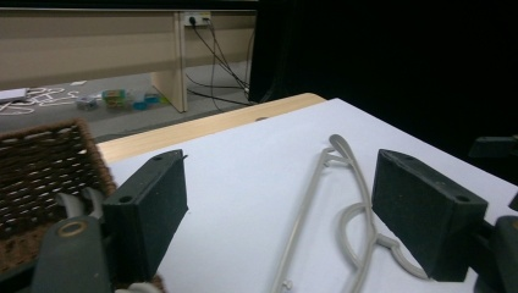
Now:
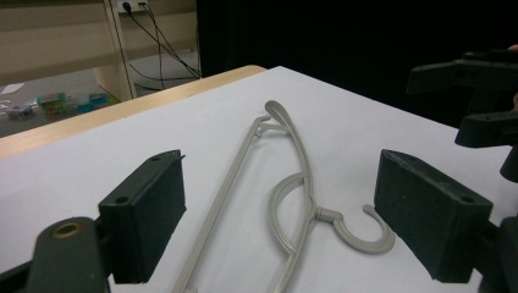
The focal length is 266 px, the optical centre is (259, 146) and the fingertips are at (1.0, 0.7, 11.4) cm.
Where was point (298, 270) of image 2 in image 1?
[364, 281]
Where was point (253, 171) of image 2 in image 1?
[322, 195]
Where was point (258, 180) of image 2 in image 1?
[327, 203]
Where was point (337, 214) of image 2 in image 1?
[395, 242]
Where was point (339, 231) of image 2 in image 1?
[396, 256]
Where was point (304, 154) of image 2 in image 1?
[365, 186]
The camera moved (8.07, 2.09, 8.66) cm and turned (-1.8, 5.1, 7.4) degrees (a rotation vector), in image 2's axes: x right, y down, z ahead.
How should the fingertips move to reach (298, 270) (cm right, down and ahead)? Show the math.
Match in image 1: (364, 281)
Lens distortion: small
Without the rotation = (364, 281) rotated by (1.8, -5.1, -7.4) degrees = (351, 254)
Parallax in x = 351 - 298 = 53 px
Pixels from centre = 351 - 259 = 92 px
Depth = (focal length · move right - pixels from centre · move ahead) / parallax = (266 · 8.07 - 92 · 8.66) / 53 = (2146.62 - 796.72) / 53 = 1349.9 / 53 = 25.5 cm
Right of the camera = (x - centre x) · depth / focal length = (298 - 259) · 25.5 / 266 = 3.7 cm
Down from the camera = (y - centre y) · depth / focal length = (270 - 146) · 25.5 / 266 = 11.9 cm
Offset = (right, down, depth) - fingertips = (3.7, 11.9, 25.5) - (1.0, 0.7, 11.4) = (2.7, 11.2, 14.1) cm
Between the fingers? no
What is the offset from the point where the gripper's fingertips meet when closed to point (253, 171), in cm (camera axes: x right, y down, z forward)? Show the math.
Match in image 1: (322, 195)
Lens distortion: small
Without the rotation = (322, 195) rotated by (1.8, -5.1, -7.4) degrees = (302, 179)
Parallax in x = 302 - 253 = 49 px
Pixels from centre = 302 - 259 = 43 px
Depth = (focal length · move right - pixels from centre · move ahead) / parallax = (266 · 8.07 - 43 · 8.66) / 49 = (2146.62 - 372.38) / 49 = 1774.24 / 49 = 36.2 cm
Right of the camera = (x - centre x) · depth / focal length = (253 - 259) · 36.2 / 266 = -0.8 cm
Down from the camera = (y - centre y) · depth / focal length = (171 - 146) · 36.2 / 266 = 3.4 cm
Offset = (right, down, depth) - fingertips = (-0.8, 3.4, 36.2) - (1.0, 0.7, 11.4) = (-1.8, 2.7, 24.8) cm
Between the fingers? no
